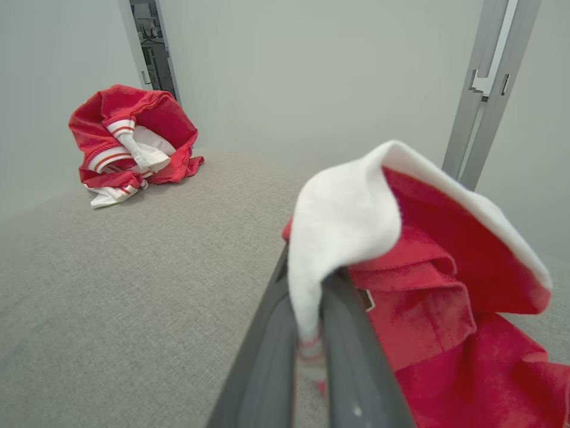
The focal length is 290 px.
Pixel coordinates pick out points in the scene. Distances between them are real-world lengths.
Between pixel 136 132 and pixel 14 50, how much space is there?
20.36 inches

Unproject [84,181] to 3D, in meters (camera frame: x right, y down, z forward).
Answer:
(-0.295, -0.048, 0.441)

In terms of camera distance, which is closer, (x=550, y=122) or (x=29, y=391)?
(x=29, y=391)

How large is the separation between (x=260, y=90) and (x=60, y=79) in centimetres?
50.2

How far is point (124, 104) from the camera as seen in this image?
0.419 metres

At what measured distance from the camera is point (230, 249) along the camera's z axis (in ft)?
1.051

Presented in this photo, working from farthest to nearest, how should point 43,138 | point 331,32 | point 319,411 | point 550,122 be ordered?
point 43,138 > point 331,32 > point 550,122 > point 319,411

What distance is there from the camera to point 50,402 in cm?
21.3

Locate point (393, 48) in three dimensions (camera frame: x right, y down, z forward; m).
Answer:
(0.220, -0.336, 0.577)

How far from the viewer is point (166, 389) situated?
20.9 centimetres

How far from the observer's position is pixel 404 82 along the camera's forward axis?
0.593 m

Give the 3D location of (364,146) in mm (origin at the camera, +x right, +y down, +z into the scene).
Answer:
(199, -167, 716)

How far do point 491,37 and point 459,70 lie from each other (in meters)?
0.068

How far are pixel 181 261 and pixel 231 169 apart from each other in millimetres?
235

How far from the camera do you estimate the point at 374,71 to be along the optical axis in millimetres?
623

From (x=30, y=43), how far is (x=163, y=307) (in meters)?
0.781

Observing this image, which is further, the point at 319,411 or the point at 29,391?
the point at 29,391

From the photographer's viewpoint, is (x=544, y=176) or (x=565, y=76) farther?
(x=544, y=176)

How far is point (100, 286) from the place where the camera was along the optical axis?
11.61 inches

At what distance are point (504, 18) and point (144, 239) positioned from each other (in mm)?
638

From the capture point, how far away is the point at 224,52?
88.9 centimetres

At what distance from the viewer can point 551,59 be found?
0.427 m

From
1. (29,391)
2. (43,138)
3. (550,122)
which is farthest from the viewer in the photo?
(43,138)
